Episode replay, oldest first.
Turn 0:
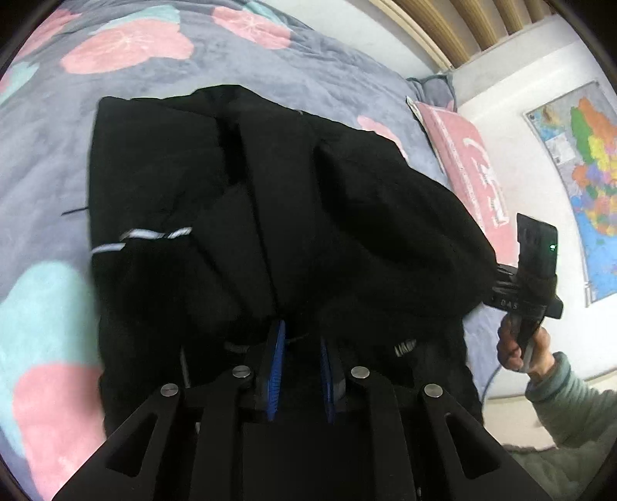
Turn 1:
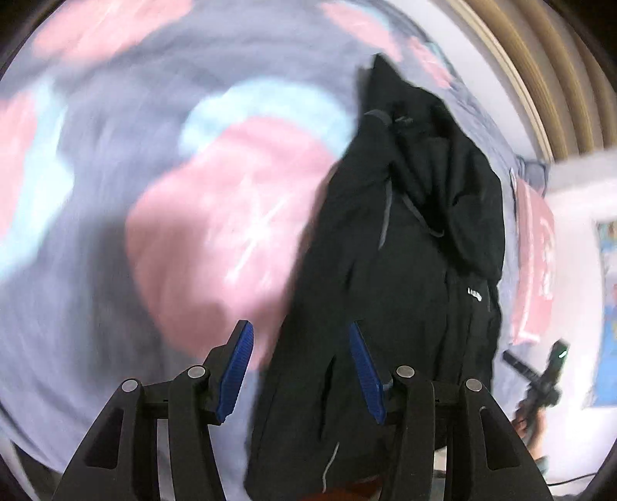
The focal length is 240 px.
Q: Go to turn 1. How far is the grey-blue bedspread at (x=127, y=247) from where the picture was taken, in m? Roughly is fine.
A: 0.15 m.
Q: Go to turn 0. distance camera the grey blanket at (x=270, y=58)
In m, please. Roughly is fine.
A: 0.35 m.
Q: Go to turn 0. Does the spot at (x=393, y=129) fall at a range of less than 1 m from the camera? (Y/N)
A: Y.
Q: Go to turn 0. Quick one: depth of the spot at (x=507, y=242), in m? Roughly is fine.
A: 0.62 m.
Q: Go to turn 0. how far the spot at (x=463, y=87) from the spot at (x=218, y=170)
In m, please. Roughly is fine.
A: 1.13 m.
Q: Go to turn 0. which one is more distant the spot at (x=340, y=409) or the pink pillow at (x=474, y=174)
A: The pink pillow at (x=474, y=174).
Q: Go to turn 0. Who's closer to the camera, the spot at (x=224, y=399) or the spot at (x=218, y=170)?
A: The spot at (x=224, y=399).
